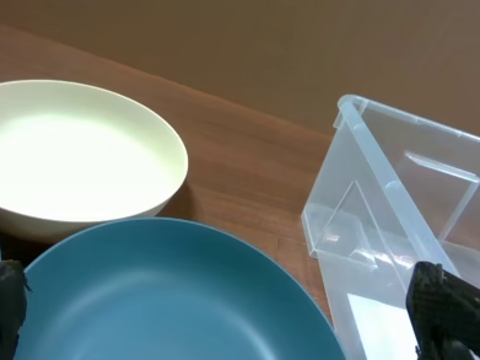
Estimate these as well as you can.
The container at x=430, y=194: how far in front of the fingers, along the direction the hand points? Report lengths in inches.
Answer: 12.0 in
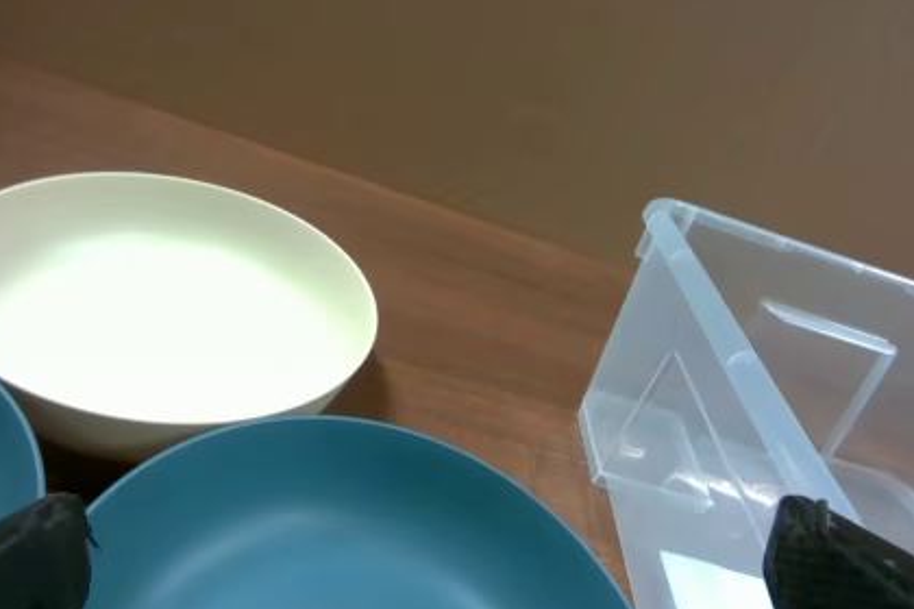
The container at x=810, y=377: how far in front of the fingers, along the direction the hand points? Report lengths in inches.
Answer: 12.0 in
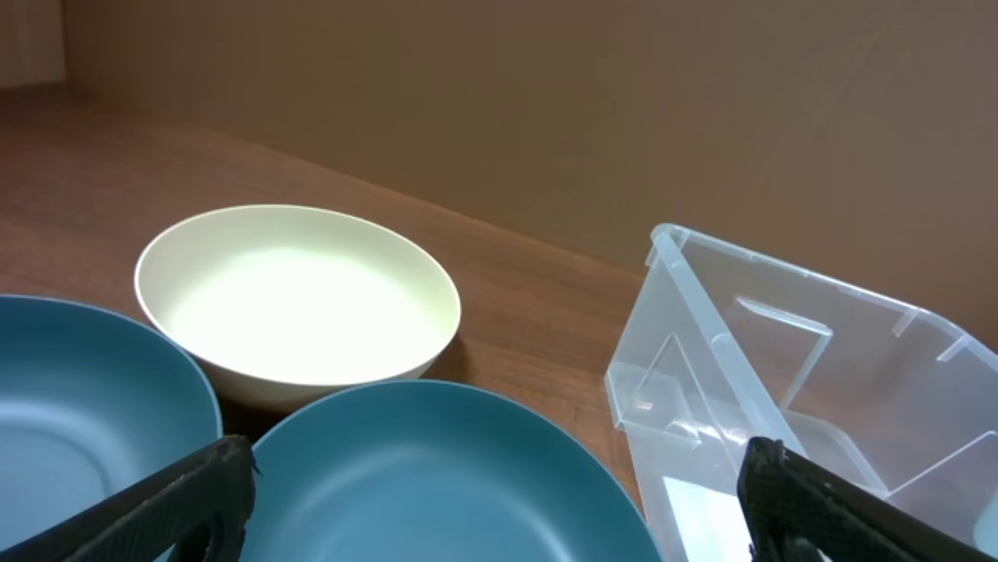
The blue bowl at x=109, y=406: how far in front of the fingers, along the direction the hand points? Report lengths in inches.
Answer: 5.2 in
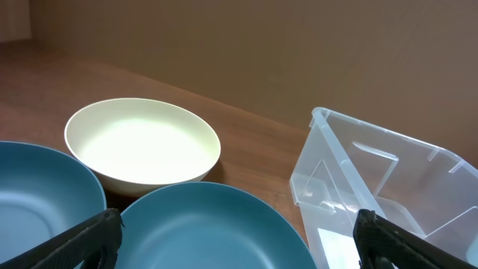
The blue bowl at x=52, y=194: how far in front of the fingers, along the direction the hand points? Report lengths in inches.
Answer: 5.2 in
